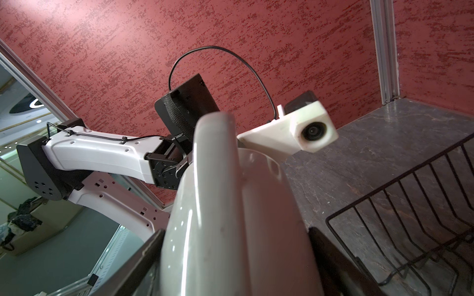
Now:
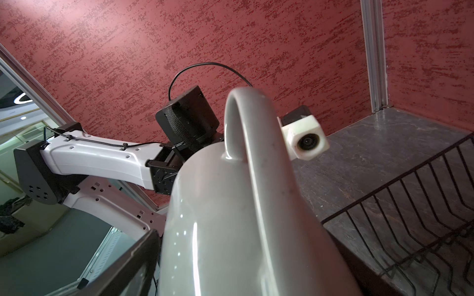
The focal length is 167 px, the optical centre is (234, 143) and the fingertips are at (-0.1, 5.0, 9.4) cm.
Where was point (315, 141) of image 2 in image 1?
[321, 131]
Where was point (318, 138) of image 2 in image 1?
[325, 127]
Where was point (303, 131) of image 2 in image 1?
[308, 119]
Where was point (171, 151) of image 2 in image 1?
[171, 143]
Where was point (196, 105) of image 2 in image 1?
[197, 93]
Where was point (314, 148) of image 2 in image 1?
[320, 138]
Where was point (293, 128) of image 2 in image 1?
[296, 116]
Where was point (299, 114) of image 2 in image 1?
[303, 100]
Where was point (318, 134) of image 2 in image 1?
[325, 123]
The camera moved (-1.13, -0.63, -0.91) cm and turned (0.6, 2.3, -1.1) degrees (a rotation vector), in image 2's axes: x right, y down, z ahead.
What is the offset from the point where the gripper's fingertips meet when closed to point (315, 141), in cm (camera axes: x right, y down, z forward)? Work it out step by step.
Same point in image 1: (321, 131)
Lens distortion: small
Without the rotation = (321, 131) rotated by (-0.6, -2.3, 1.1) degrees = (313, 135)
Disparity in y = 135 − 141 = -6 px, too small to triangulate
Depth by eye ≈ 16.2 cm
Right of the camera = (x − centre x) × depth / focal length = (315 − 234) × 16.2 / 167 = 7.9 cm
Down from the camera = (y − centre y) × depth / focal length = (141 − 143) × 16.2 / 167 = -0.2 cm
From the fingertips = (right, down, depth) − fingertips = (7.9, -0.2, 16.2) − (-0.1, 5.0, 9.4) = (8.0, -5.2, 6.8) cm
Would closing now pinch that exact spot? no
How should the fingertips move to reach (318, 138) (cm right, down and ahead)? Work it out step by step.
Same point in image 1: (325, 127)
Lens distortion: small
Without the rotation = (325, 127) rotated by (-0.6, -2.3, 1.1) degrees = (317, 131)
Disparity in y = 131 − 138 = -7 px, too small to triangulate
Depth by eye ≈ 15.9 cm
Right of the camera = (x − centre x) × depth / focal length = (318 − 234) × 15.9 / 167 = 8.0 cm
Down from the camera = (y − centre y) × depth / focal length = (138 − 143) × 15.9 / 167 = -0.5 cm
From the fingertips = (right, down, depth) − fingertips = (8.0, -0.5, 15.9) − (-0.1, 5.0, 9.4) = (8.1, -5.5, 6.5) cm
Would closing now pinch that exact spot? no
